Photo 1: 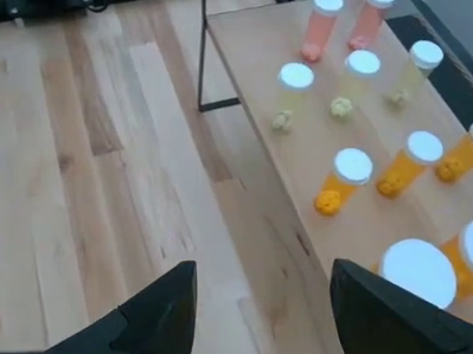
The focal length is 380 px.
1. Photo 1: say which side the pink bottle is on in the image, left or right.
right
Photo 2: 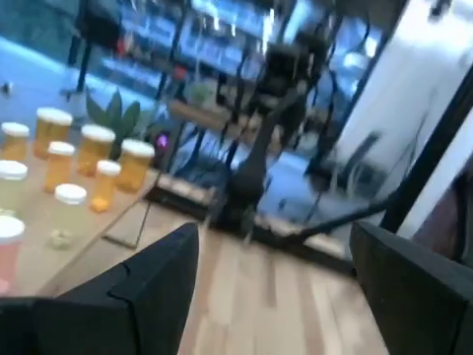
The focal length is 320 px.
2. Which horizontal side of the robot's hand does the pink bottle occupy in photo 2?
left
